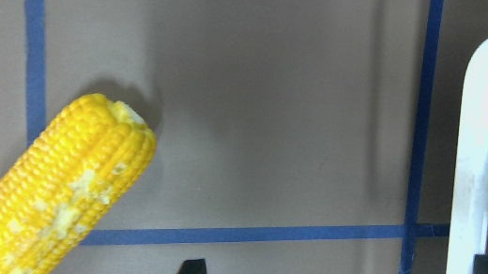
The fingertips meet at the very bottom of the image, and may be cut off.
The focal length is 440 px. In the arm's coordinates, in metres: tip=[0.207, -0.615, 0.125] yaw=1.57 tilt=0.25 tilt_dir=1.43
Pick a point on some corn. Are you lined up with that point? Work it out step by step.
Corn: pixel (97, 146)
Where the gripper would land: (274, 171)
Offset right in the image ~ -0.097 m
Offset up in the image ~ 0.033 m
Image right, in the arm's axes = (cos(yaw), sin(yaw)) = (cos(1.57), sin(1.57)) = (0.001, 1.000)
Image up, in the arm's axes = (-sin(yaw), cos(yaw)) = (-1.000, 0.001)
Move = offset right * image right + offset up * image up = -0.097 * (0.001, 1.000) + 0.033 * (-1.000, 0.001) = (-0.033, -0.097) m
Target = tip + move = (0.207, -0.615) + (-0.033, -0.097) = (0.174, -0.712) m
Distance to move = sqrt((-0.033)**2 + (-0.097)**2) = 0.102 m
Lined up (within 0.02 m)? 0.102 >= 0.02, so no
